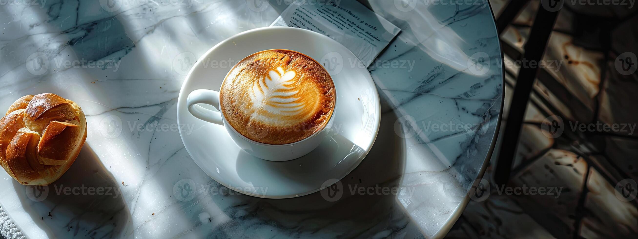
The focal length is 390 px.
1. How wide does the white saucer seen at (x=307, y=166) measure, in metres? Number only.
0.162
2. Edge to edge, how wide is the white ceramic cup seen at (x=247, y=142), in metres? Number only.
0.102
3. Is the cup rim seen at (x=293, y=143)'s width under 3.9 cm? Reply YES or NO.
NO
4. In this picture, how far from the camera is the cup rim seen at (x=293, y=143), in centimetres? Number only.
28.1
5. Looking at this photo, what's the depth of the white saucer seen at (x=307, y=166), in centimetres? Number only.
31.4
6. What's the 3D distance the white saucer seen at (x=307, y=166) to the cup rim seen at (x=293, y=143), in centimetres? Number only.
4.0
